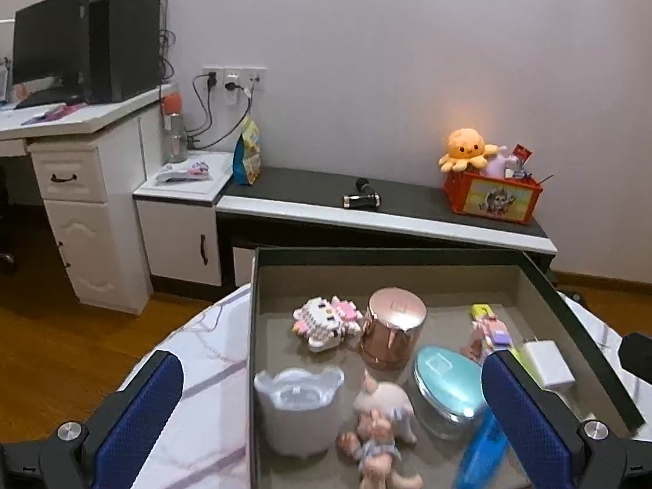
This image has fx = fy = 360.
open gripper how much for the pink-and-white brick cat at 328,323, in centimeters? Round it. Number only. 6
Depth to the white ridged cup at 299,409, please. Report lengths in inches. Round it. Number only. 8
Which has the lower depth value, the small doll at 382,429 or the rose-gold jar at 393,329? small doll
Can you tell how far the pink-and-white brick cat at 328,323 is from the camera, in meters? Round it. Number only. 0.28
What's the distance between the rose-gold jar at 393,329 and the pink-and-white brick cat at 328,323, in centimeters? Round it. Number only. 6
